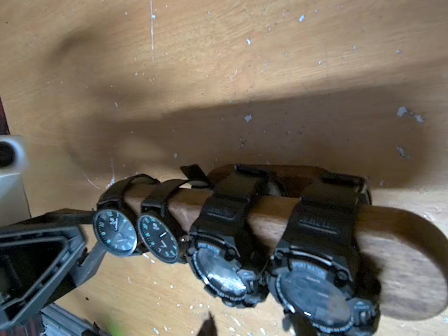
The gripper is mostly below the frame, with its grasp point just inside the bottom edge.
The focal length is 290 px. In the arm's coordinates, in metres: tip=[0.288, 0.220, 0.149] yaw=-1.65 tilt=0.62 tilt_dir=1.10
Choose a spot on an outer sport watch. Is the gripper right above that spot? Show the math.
Outer sport watch: at (318, 298)
Where the gripper would land: (299, 274)
Error right in the picture ≈ 0.008 m
Error up in the picture ≈ -0.011 m
Picture right, in the arm's axes = (cos(yaw), sin(yaw)) = (cos(-1.65), sin(-1.65)) = (-0.079, -0.997)
Picture up, in the arm's axes = (-sin(yaw), cos(yaw)) = (0.997, -0.079)
Move = error right × picture right + error up × picture up = 0.008 × (-0.079, -0.997) + (-0.011) × (0.997, -0.079) = (-0.012, -0.007) m
New position = tip + move = (0.288, 0.220) + (-0.012, -0.007) = (0.276, 0.213) m
Length of the move = √((-0.012)² + (-0.007)²) = 0.014 m
Lined up (within 0.02 m)? 0.014 < 0.02, so yes
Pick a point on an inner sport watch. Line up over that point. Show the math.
Inner sport watch: at (223, 275)
Where the gripper would land: (299, 274)
Error right in the picture ≈ -0.047 m
Error up in the picture ≈ -0.020 m
Picture right, in the arm's axes = (cos(yaw), sin(yaw)) = (cos(-1.65), sin(-1.65)) = (-0.079, -0.997)
Picture up, in the arm's axes = (-sin(yaw), cos(yaw)) = (0.997, -0.079)
Move = error right × picture right + error up × picture up = -0.047 × (-0.079, -0.997) + (-0.020) × (0.997, -0.079) = (-0.016, 0.048) m
New position = tip + move = (0.288, 0.220) + (-0.016, 0.048) = (0.272, 0.268) m
Length of the move = √((-0.016)² + 0.048²) = 0.051 m
Already lined up (within 0.02 m)? 0.051 ≥ 0.02, so no
